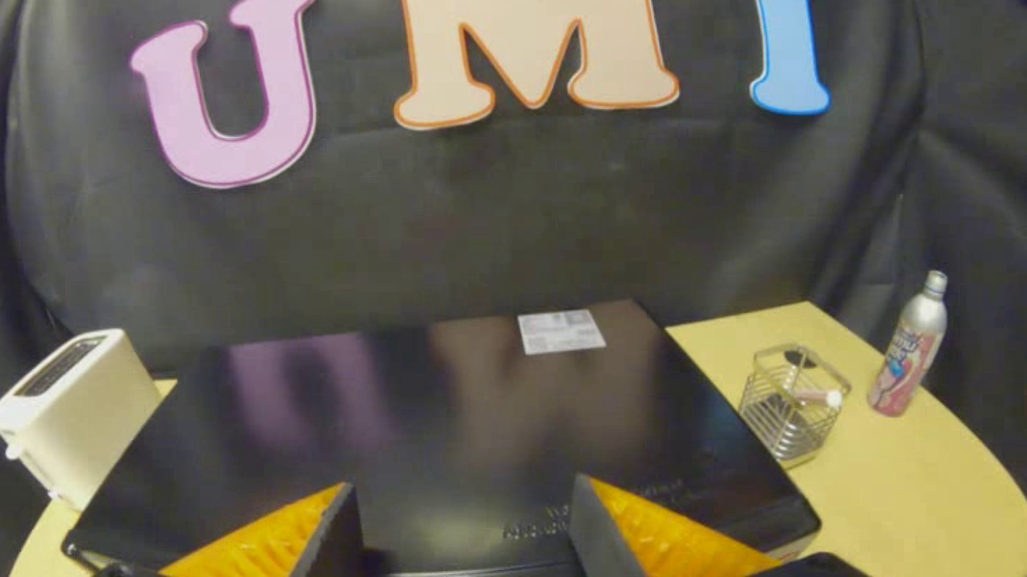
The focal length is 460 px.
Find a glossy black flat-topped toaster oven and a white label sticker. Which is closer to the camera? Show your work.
Glossy black flat-topped toaster oven: at (440, 428), depth ≈ 20.1 cm
White label sticker: at (561, 331), depth ≈ 26.7 cm
Depths: 20.1 < 26.7
Closer: glossy black flat-topped toaster oven
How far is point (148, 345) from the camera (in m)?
0.645
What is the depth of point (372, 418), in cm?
21.1
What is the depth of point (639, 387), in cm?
21.0
